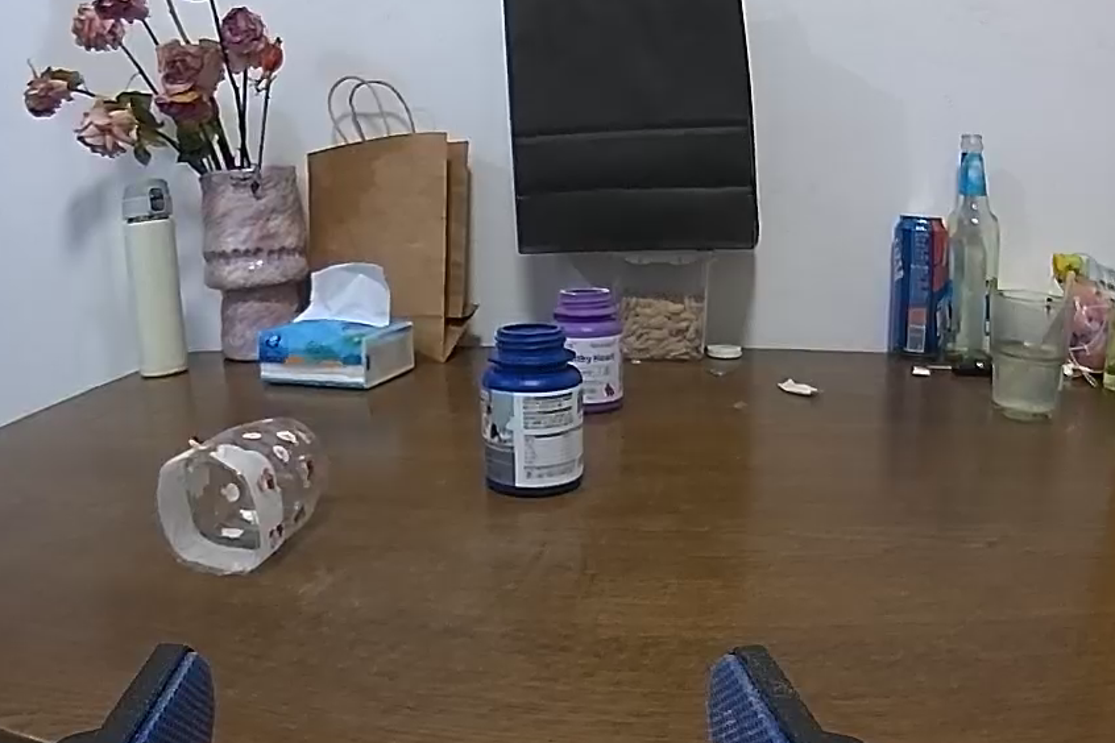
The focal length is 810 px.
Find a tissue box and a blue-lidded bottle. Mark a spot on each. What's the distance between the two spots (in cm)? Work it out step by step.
Tissue box: pixel (309, 352), depth ≈ 80.9 cm
Blue-lidded bottle: pixel (535, 381), depth ≈ 47.7 cm
Offset in the image plane ≈ 20.4 cm
Depth offset = 80.9 − 47.7 = 33.2 cm
Total distance = √(offset in the image plane² + depth offset²) = √(20.4² + 33.2²) = 39.0 cm
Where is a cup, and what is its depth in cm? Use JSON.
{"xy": [1026, 316], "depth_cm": 57.1}
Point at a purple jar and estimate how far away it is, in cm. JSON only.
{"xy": [587, 316], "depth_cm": 65.6}
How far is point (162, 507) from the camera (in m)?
0.41
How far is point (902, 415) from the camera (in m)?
0.63
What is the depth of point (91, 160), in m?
1.09
